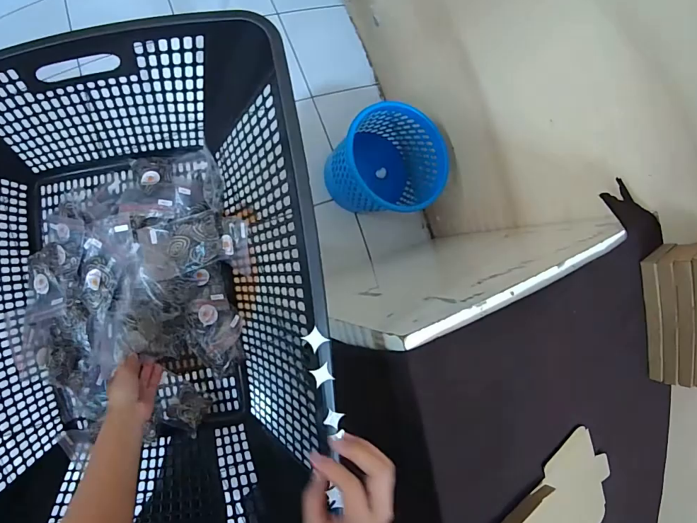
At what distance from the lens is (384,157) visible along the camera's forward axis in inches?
49.99

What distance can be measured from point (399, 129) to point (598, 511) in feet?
3.123

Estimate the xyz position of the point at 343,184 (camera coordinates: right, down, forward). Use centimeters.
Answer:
(-1.1, -19.4, 109.2)

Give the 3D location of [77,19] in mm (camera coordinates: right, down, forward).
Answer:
(-769, -746, 967)

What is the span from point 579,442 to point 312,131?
1046 mm

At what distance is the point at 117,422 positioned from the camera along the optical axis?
385 mm

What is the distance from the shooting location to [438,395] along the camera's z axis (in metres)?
0.427

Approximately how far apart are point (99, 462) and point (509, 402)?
445mm

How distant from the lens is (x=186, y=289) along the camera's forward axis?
0.593 meters

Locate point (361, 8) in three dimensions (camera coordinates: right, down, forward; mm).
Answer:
(69, -782, 1191)

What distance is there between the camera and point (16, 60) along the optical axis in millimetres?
320

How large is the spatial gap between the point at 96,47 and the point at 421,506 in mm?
629

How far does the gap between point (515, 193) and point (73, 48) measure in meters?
0.902

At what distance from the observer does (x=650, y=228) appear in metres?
0.598

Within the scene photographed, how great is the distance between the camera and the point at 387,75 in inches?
48.28

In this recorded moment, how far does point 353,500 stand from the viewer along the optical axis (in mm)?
280

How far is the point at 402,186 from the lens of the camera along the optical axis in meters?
1.233
